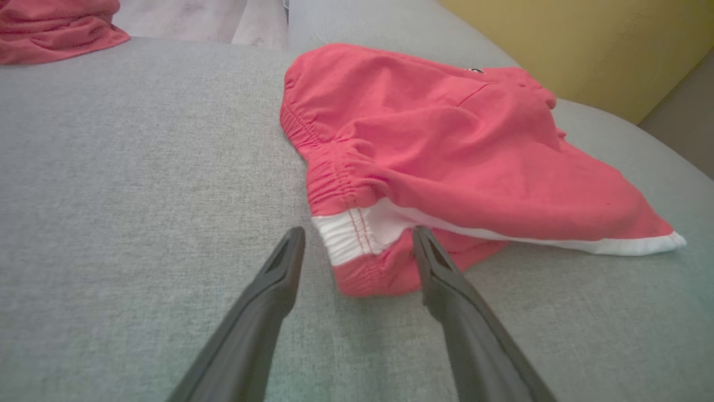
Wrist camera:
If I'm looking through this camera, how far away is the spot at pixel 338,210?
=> About 10.5cm.
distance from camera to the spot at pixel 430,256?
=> About 9.0cm.
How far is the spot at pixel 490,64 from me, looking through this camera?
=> About 58.8cm.
